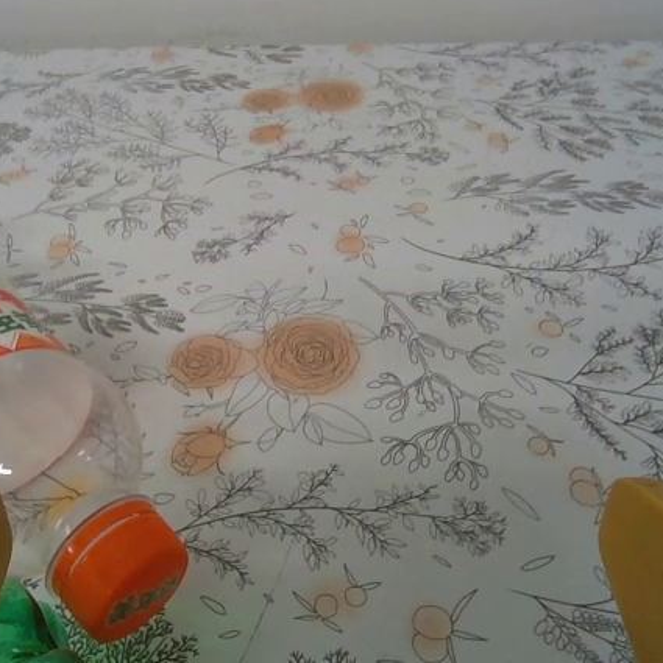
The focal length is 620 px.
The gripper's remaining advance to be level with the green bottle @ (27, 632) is 1.8 centimeters.
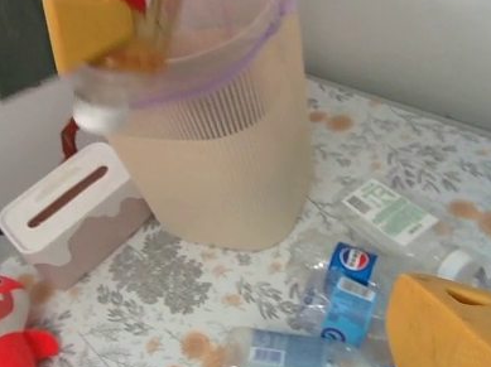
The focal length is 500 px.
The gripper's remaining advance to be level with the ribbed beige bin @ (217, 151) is 37.6 centimeters.
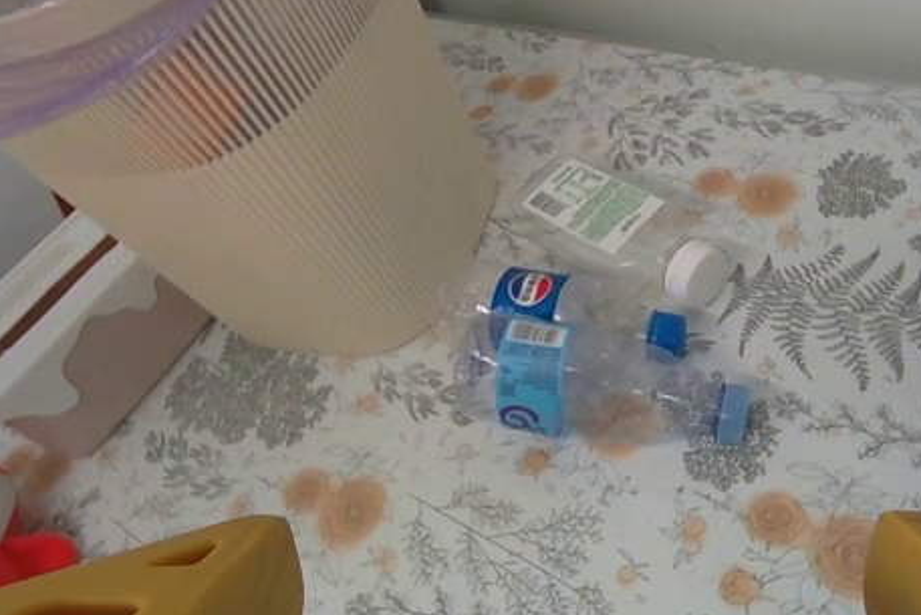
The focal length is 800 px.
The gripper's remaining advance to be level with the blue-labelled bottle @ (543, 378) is 28.5 centimeters.
